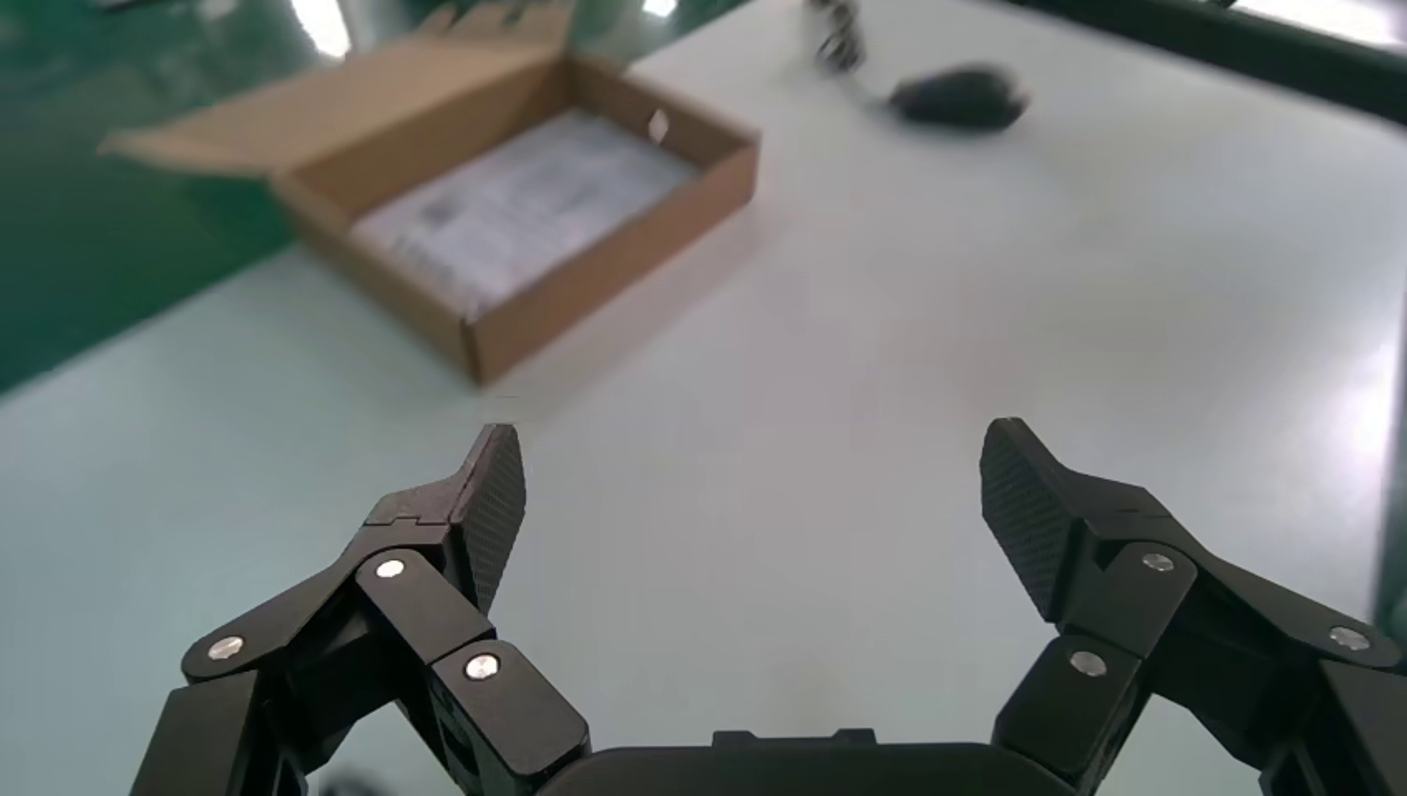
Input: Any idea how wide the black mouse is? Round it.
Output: 5 centimetres
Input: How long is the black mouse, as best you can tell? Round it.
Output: 12 centimetres
